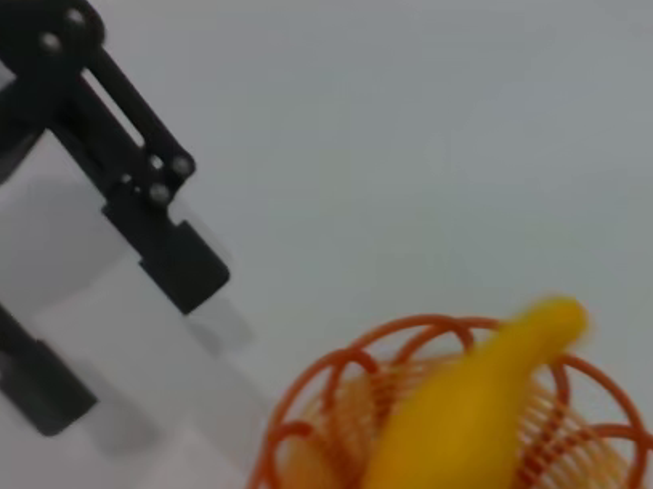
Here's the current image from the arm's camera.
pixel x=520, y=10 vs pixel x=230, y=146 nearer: Pixel x=230, y=146
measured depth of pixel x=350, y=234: 32.8 centimetres
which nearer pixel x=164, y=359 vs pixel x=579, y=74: Pixel x=164, y=359
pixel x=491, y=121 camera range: 37.0 centimetres
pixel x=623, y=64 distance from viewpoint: 40.0 centimetres
